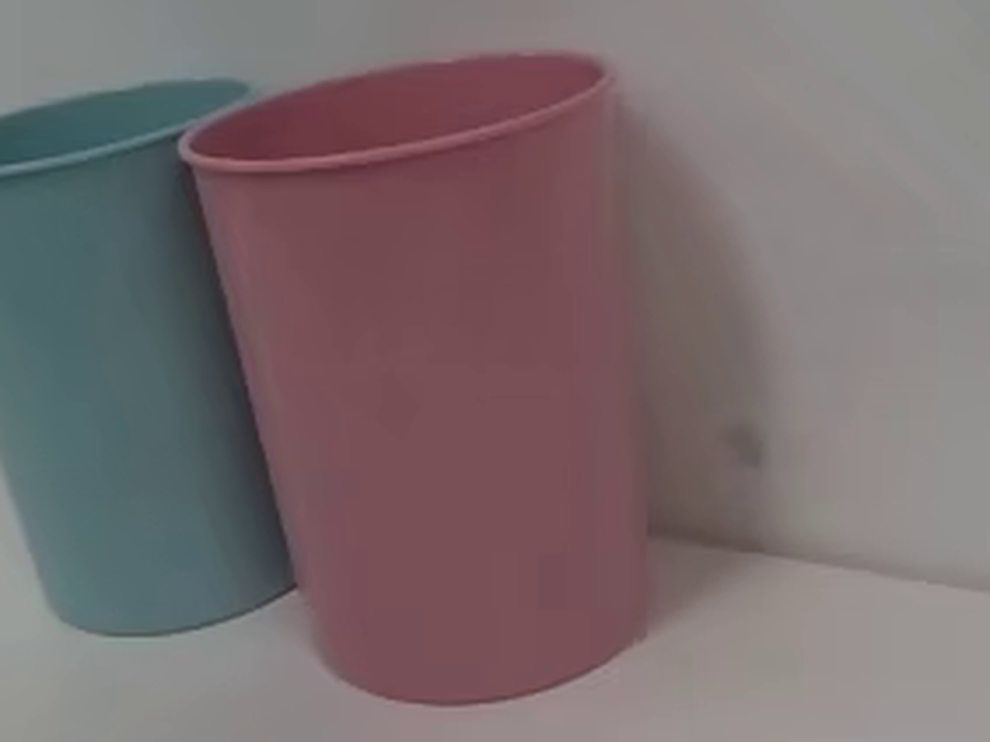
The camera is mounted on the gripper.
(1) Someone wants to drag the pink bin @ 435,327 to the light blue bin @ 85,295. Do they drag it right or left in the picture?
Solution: left
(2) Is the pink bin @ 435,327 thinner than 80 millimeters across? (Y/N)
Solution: N
